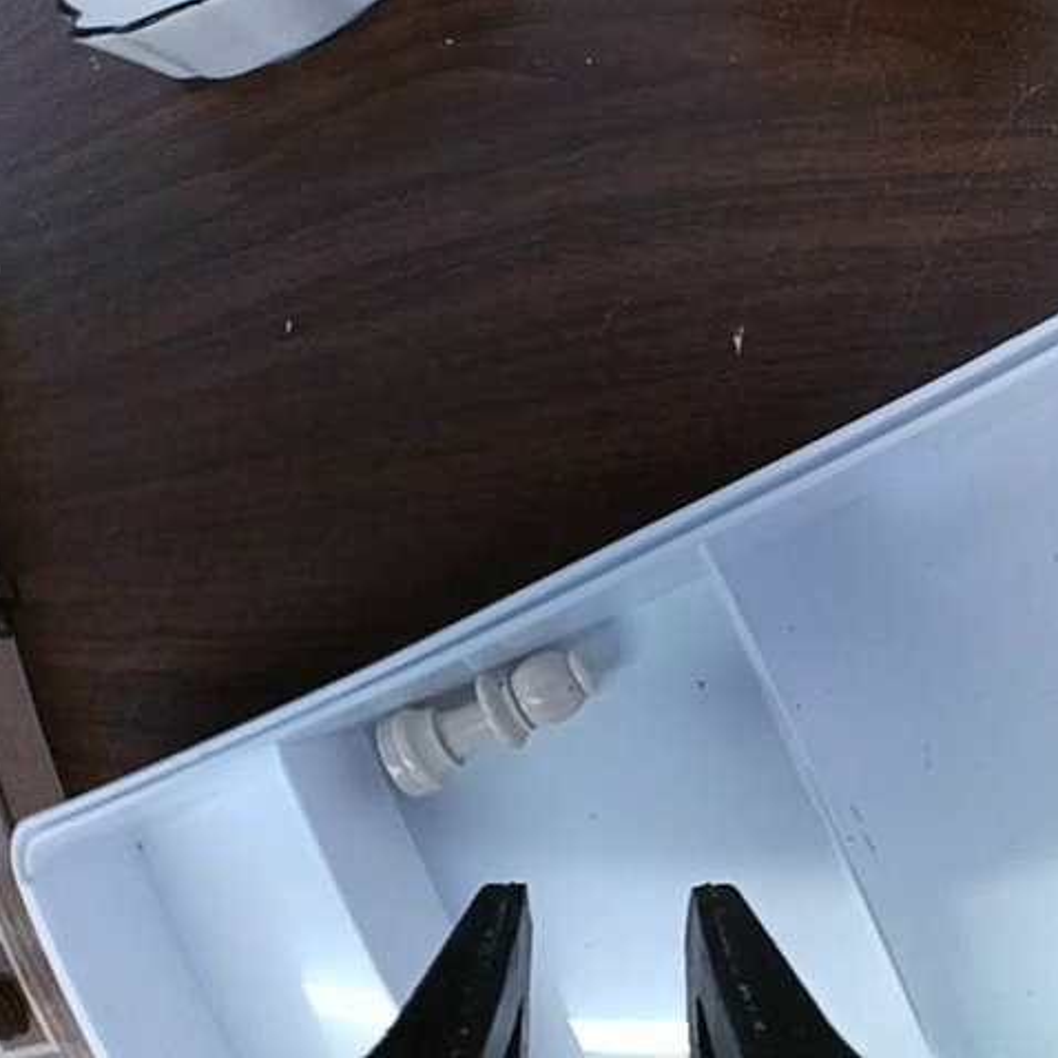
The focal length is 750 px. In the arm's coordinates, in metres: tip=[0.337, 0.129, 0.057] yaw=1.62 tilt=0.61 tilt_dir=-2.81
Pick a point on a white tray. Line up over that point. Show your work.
White tray: at (946, 691)
Going straight down, the gripper lands at: (651, 843)
Offset right in the image ≈ 0.057 m
Offset up in the image ≈ 0.027 m
Image right, in the arm's axes = (cos(yaw), sin(yaw)) = (cos(1.62), sin(1.62)) = (-0.049, 0.999)
Image up, in the arm's axes = (-sin(yaw), cos(yaw)) = (-0.999, -0.049)
Move = offset right × image right + offset up × image up = 0.057 × (-0.049, 0.999) + 0.027 × (-0.999, -0.049) = (-0.030, 0.056) m
New position = tip + move = (0.337, 0.129) + (-0.030, 0.056) = (0.307, 0.185) m
Length of the move = √((-0.030)² + 0.056²) = 0.064 m
Lined up already (within 0.02 m)? 0.064 ≥ 0.02, so no
